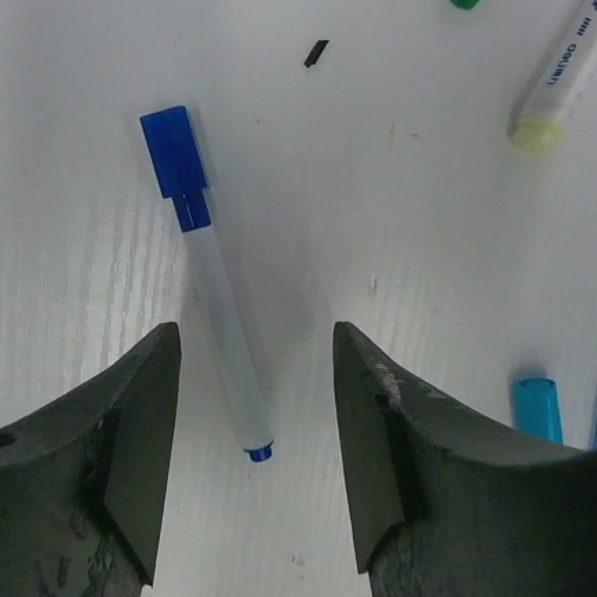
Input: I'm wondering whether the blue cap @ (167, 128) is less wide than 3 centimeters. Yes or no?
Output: yes
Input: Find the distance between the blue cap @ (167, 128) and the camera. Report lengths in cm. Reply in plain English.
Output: The range from the camera to the blue cap @ (167, 128) is 14 centimeters.
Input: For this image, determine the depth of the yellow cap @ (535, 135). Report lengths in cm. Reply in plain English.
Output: The yellow cap @ (535, 135) has a depth from the camera of 15 centimeters.
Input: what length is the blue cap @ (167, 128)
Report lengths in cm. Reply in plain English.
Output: From one end to the other, the blue cap @ (167, 128) is roughly 3 centimeters.
